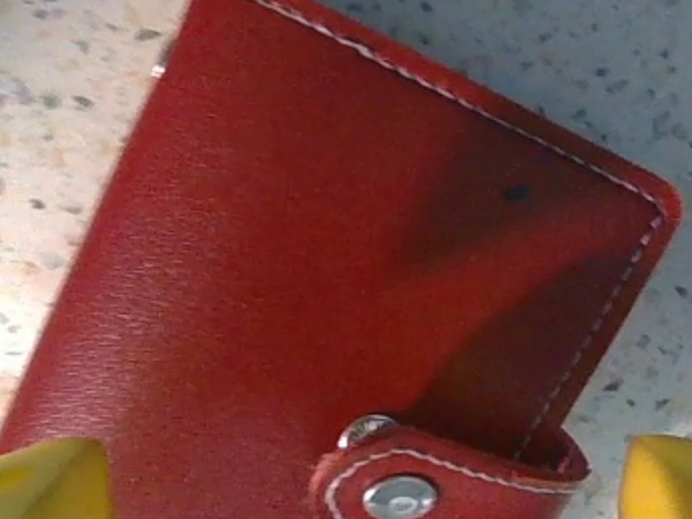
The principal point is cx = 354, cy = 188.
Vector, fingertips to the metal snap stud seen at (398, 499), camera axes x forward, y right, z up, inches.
(0.6, 0.2, -0.3)
